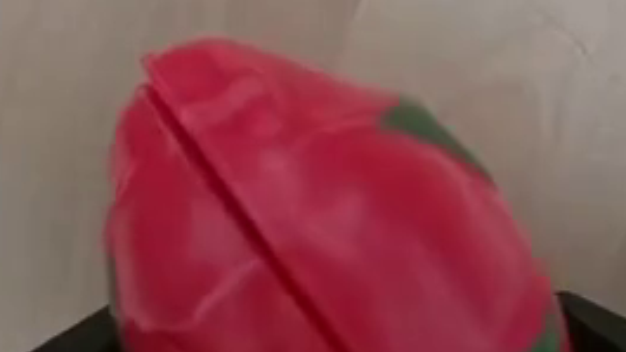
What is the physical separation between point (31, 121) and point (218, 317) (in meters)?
0.063

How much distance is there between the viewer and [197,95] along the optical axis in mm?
81

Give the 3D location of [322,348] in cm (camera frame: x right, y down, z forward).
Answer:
(0.1, 1.6, 7.2)

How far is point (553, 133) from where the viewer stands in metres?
0.110

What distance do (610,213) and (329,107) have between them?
0.166 feet

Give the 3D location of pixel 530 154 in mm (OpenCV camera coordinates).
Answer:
(31, -3, 111)

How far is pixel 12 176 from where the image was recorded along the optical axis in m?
0.122

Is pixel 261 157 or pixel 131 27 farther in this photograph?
pixel 131 27

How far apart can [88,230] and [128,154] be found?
44 mm

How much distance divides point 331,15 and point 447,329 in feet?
0.182

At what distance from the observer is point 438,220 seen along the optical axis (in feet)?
0.249

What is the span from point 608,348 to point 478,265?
0.93 inches

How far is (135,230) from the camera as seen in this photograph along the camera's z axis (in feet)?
0.260

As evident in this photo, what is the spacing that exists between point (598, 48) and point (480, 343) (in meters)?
0.053

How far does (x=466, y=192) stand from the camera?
8.0 centimetres

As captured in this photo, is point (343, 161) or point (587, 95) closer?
point (343, 161)

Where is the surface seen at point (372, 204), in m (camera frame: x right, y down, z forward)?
(0.006, 0.003, 0.075)

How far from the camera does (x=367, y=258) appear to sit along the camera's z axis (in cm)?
7.4

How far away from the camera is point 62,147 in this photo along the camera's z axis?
121mm

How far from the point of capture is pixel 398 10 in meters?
0.111

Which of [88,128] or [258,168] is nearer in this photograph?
[258,168]
